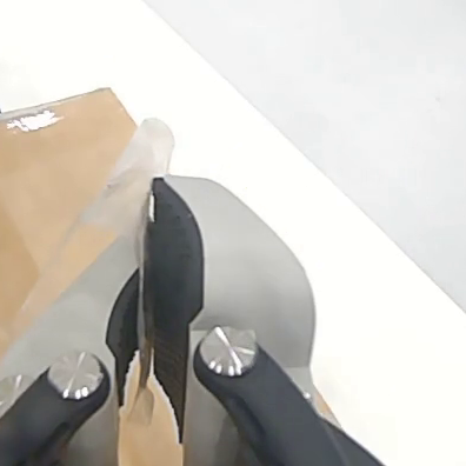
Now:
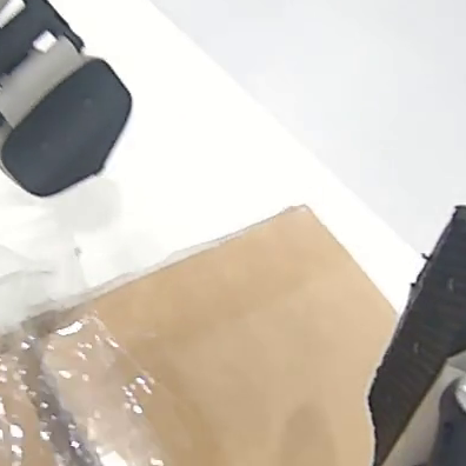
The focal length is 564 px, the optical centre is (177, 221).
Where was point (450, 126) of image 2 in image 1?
[378, 6]
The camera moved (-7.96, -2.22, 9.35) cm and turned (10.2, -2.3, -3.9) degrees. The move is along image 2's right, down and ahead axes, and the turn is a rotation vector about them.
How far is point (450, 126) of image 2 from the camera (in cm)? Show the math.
In image 1: (378, 6)
Lens distortion: too large to triangulate
Depth ≈ 140.4 cm
